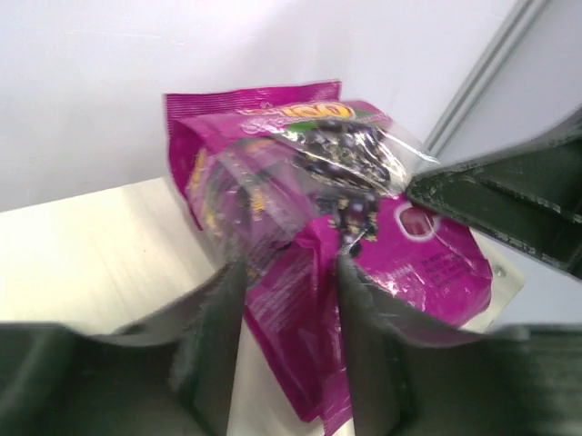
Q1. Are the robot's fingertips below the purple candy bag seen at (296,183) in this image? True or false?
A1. True

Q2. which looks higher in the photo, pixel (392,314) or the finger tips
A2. The finger tips

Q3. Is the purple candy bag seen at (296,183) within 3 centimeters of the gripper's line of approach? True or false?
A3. True

